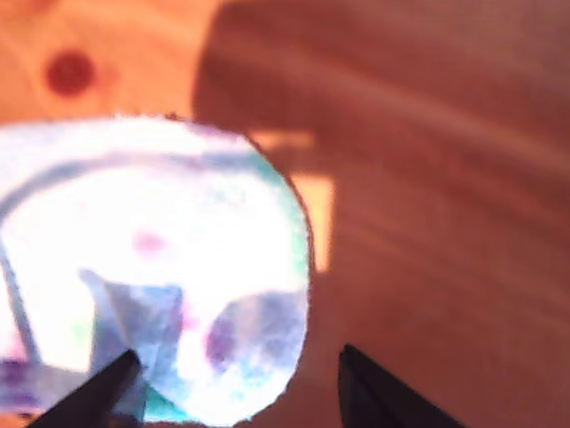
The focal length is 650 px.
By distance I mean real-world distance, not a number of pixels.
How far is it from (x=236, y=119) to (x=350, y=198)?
31 mm

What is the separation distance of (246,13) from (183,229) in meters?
0.049

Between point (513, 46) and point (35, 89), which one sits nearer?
point (513, 46)

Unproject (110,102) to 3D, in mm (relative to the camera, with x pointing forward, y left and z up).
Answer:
(154, 42, 27)

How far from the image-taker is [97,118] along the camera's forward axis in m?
0.153

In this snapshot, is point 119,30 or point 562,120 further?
point 119,30

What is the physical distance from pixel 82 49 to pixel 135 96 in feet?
0.061

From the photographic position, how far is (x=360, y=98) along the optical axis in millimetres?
136

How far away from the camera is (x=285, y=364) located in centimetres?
14.0

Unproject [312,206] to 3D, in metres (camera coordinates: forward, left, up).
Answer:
(0.141, -0.006, 0.002)

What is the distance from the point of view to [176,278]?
140mm

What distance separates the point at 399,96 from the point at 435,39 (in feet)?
0.041

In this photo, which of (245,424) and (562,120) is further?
(245,424)

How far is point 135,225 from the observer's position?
0.463 ft

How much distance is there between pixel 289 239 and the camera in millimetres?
139

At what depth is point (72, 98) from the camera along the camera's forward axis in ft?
0.514

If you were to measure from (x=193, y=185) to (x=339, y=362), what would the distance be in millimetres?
49

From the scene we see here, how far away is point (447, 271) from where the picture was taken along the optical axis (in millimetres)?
134

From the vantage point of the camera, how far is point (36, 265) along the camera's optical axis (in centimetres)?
14.8

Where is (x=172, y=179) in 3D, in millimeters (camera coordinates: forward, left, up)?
(140, 25, 8)
